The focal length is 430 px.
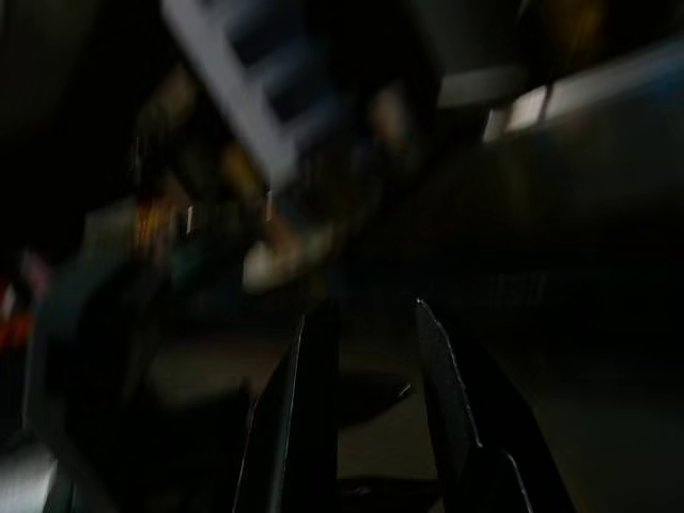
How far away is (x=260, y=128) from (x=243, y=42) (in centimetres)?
16.9

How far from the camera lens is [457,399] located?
7.4 cm

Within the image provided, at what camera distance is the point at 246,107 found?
854mm

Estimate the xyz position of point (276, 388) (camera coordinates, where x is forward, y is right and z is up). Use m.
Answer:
(0.077, -0.012, -0.026)

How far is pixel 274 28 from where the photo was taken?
83.4 cm

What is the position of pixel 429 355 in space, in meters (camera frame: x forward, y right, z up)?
(0.093, 0.019, -0.024)

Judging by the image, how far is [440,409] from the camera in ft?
0.268

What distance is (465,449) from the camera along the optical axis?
0.070 metres

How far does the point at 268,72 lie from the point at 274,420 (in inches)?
34.42

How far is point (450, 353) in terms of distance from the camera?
0.082 metres

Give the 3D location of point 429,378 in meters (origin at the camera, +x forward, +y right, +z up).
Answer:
(0.091, 0.018, -0.029)

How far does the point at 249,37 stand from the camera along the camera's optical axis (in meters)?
0.834

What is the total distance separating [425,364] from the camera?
0.312ft

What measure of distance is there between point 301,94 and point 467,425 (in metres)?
0.861

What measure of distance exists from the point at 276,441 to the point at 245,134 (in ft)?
2.901

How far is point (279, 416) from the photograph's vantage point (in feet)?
0.231

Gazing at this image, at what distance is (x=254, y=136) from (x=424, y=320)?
84.1 centimetres
